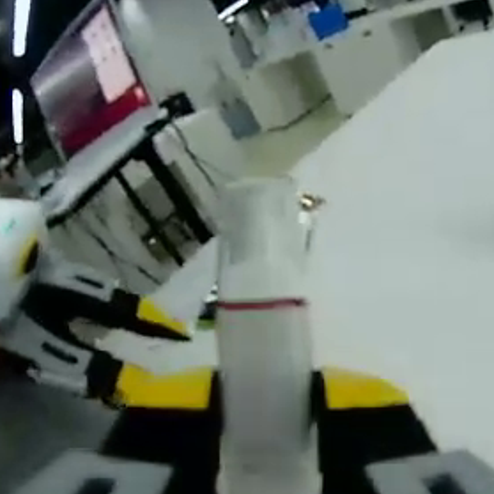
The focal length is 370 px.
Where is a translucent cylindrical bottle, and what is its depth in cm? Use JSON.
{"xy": [270, 457], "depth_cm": 9.3}
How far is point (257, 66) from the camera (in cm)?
345.2
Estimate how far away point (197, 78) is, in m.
4.254
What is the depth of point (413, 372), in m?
0.206
